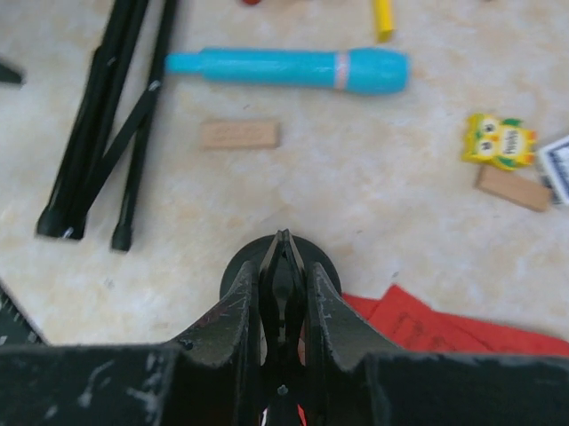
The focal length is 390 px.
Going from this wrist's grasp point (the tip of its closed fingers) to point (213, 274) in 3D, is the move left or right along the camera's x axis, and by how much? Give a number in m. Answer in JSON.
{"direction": "left", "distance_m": 0.070}

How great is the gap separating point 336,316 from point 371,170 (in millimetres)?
320

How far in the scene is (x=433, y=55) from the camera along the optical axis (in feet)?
1.34

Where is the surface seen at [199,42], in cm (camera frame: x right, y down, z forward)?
(-8.7, -17.7, 40.1)

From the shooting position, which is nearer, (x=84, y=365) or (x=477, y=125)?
(x=84, y=365)

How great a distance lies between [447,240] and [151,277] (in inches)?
11.77

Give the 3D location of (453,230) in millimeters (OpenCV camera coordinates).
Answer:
(176, 18, 391)

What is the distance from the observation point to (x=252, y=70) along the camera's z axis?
370mm

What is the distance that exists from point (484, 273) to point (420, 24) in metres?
0.28

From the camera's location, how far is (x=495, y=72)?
40.9 cm

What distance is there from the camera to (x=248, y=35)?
1.323 feet

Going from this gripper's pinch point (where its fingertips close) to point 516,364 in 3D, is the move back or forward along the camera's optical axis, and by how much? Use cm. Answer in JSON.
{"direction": "back", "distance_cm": 11.7}

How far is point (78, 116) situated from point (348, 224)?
0.26 meters

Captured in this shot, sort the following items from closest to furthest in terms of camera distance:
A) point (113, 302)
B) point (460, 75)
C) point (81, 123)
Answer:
1. point (81, 123)
2. point (113, 302)
3. point (460, 75)

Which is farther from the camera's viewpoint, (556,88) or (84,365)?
(556,88)

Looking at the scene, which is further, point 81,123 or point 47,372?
point 81,123

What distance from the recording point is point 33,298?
1.217 feet

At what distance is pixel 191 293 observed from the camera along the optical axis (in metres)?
0.38

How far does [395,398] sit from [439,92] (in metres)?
0.43

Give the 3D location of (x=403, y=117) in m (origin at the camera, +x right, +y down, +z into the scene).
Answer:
(0.125, -0.100, 0.400)

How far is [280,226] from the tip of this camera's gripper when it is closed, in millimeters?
237

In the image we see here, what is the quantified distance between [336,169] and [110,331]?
0.889ft

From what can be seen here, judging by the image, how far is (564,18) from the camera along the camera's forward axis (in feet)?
1.37

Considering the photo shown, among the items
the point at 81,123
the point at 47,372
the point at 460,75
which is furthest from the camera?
the point at 460,75

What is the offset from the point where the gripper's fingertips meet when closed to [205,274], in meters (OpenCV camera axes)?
(-0.078, 0.039, 0.230)

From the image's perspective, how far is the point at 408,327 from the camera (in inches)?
14.85

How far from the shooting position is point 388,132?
39.8 cm
